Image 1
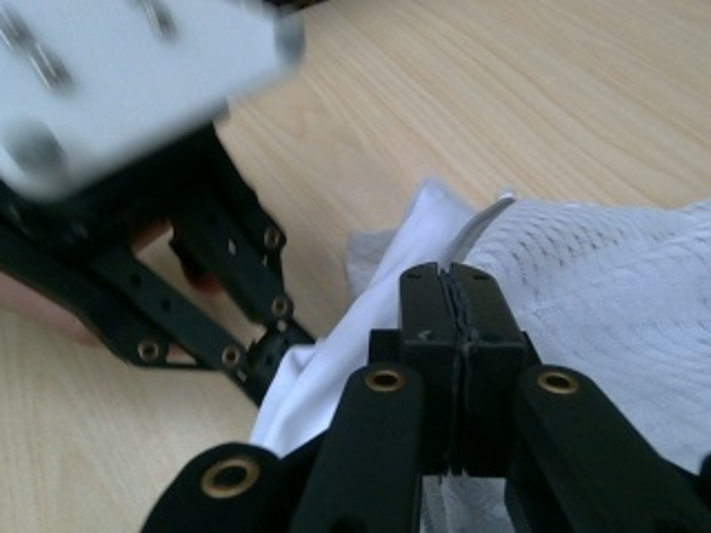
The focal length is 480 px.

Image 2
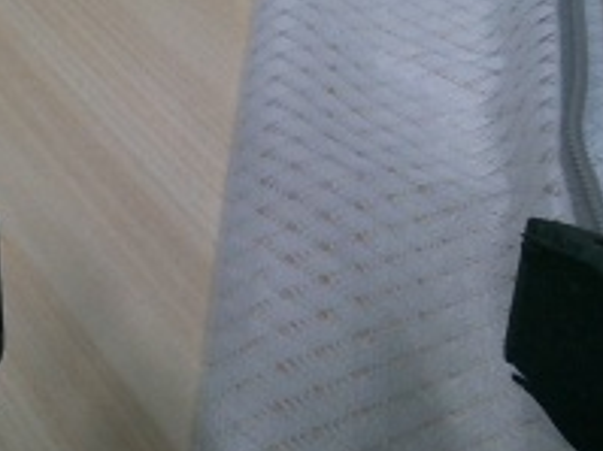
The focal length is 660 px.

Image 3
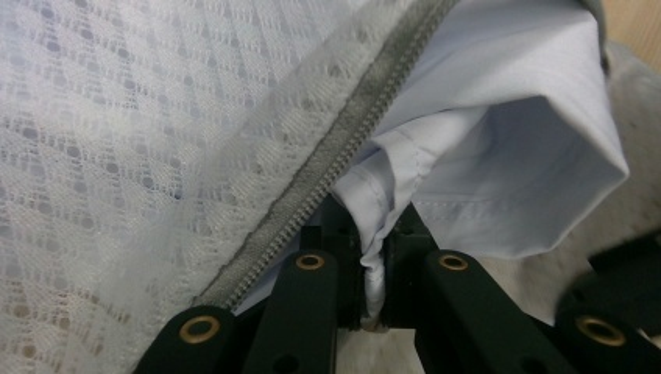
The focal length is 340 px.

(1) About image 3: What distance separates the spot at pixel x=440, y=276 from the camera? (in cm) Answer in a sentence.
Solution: The distance from the camera to the spot at pixel x=440, y=276 comes out to 6.4 centimetres.
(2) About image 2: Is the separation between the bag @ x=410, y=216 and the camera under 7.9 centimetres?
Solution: no
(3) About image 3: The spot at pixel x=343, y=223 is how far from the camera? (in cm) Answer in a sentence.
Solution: The spot at pixel x=343, y=223 appears at a camera distance of 9.1 centimetres.
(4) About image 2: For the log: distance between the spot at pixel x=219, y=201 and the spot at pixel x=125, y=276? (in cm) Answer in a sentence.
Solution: The Euclidean distance from the spot at pixel x=219, y=201 to the spot at pixel x=125, y=276 measures 2.6 centimetres.
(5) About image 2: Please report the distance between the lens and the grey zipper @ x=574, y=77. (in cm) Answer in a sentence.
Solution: In camera coordinates, the grey zipper @ x=574, y=77 has a depth of 16.2 centimetres.
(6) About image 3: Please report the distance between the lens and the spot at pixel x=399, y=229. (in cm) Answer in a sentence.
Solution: Seen from the camera, the spot at pixel x=399, y=229 lies at a depth of 7.9 centimetres.
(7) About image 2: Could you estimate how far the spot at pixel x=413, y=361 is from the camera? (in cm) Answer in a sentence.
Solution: In camera coordinates, the spot at pixel x=413, y=361 has a depth of 12.9 centimetres.
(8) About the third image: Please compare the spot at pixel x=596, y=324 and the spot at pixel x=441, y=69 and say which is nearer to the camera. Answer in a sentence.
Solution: Looking at the spot at pixel x=596, y=324 and the spot at pixel x=441, y=69, what sits nearer the lens is the spot at pixel x=596, y=324.
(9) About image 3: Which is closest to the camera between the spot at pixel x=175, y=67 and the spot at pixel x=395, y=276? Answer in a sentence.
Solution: Out of the spot at pixel x=175, y=67 and the spot at pixel x=395, y=276, closest to the camera is the spot at pixel x=395, y=276.
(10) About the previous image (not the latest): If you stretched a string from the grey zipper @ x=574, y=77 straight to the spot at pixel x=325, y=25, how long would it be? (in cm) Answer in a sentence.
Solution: The actual distance between the grey zipper @ x=574, y=77 and the spot at pixel x=325, y=25 is close to 5.8 centimetres.
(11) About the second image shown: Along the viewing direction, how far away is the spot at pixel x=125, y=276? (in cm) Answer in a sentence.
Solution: The spot at pixel x=125, y=276 appears at a camera distance of 12.9 centimetres.
